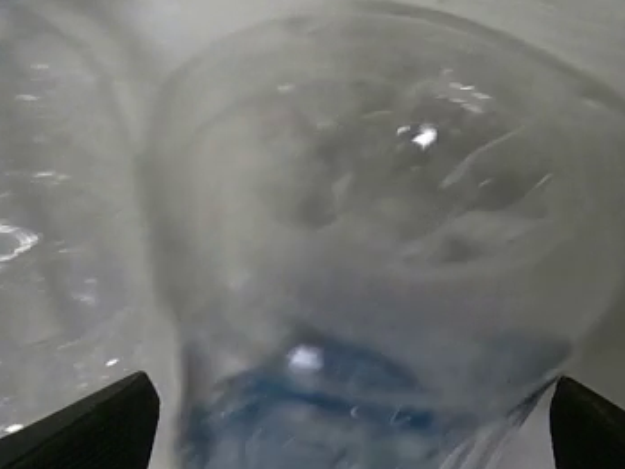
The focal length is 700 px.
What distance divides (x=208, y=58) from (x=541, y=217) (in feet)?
0.252

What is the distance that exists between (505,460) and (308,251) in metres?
0.076

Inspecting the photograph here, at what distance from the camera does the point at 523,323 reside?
0.148 metres

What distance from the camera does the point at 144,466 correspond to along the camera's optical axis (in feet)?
0.460

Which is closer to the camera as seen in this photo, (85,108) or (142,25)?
(142,25)

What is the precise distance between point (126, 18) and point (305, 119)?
0.151 feet

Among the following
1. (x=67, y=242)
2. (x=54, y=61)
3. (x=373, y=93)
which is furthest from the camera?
(x=67, y=242)

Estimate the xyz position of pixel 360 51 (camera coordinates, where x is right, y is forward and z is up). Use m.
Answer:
(0.009, 0.134, 0.034)

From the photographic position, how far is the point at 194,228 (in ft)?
0.618

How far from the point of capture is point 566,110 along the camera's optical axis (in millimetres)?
118

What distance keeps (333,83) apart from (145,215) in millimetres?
79

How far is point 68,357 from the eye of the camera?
0.889ft

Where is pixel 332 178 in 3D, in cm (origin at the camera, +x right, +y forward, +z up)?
(0.5, 15.4, 1.2)

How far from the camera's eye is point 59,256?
0.234 m

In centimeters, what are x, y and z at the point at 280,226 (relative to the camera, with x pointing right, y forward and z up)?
(-0.7, 17.0, 0.2)

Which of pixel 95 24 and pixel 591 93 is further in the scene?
pixel 95 24

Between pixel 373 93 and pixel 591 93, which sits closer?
pixel 591 93

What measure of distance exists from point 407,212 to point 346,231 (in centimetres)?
1.8

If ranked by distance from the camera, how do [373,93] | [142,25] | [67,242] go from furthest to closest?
[67,242] > [142,25] > [373,93]

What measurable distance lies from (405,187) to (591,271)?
0.041m

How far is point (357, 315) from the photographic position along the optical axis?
0.559 feet

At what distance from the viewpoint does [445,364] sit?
0.163m

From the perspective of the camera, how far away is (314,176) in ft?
0.513
